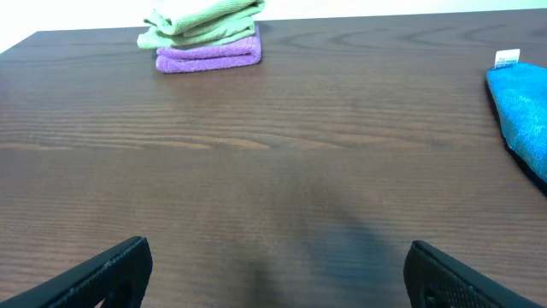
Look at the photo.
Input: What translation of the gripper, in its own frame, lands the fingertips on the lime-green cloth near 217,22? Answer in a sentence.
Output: It needs 8.5 cm left, 6.8 cm up and 37.5 cm forward.
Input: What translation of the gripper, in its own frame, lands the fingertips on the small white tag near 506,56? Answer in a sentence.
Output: It needs 30.0 cm right, 3.0 cm up and 30.8 cm forward.
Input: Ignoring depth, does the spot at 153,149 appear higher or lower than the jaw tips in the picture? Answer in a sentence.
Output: In the picture, the spot at 153,149 appears higher than the jaw tips.
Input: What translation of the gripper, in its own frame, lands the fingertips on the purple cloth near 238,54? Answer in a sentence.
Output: It needs 5.5 cm left, 2.6 cm up and 35.7 cm forward.
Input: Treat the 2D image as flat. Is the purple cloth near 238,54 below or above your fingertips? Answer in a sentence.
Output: In the 2D image, the purple cloth near 238,54 is above the fingertips.
